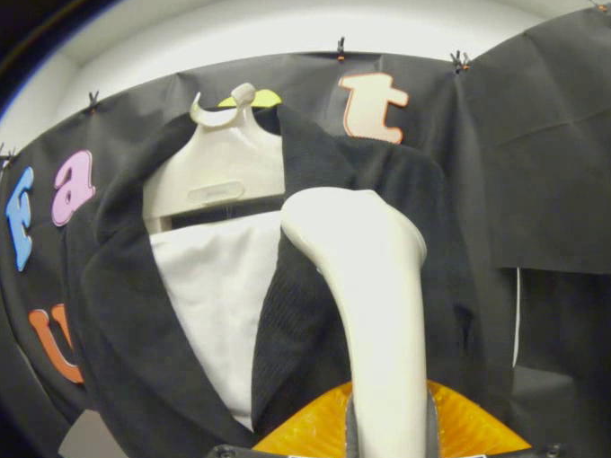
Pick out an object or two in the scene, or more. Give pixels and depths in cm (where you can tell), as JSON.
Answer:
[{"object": "steamer", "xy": [377, 344], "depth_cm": 10.3}, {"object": "jacket", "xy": [122, 334]}, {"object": "pale hanger", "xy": [216, 169]}, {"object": "white cloth", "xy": [216, 298], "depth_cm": 18.5}]

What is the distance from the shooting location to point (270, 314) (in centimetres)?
16.4

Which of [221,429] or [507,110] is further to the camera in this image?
[507,110]

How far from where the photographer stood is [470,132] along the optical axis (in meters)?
0.68

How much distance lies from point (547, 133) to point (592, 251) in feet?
0.99

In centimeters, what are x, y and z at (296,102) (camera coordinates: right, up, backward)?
(-4.6, 36.1, -66.4)

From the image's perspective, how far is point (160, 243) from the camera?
193 millimetres

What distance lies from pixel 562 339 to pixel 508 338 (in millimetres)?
160

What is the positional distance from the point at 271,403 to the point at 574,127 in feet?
2.19

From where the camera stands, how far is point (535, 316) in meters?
0.54

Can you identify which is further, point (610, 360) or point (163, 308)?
point (610, 360)

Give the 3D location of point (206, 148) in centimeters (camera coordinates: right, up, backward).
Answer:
(-8.6, 7.6, -22.0)

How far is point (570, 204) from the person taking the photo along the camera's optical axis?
0.38 m

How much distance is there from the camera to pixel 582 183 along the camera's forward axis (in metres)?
0.34

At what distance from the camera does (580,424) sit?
11.79 inches

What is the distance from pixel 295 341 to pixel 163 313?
0.310 ft

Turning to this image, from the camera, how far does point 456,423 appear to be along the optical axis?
71 mm

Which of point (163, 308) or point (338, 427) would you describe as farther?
point (163, 308)
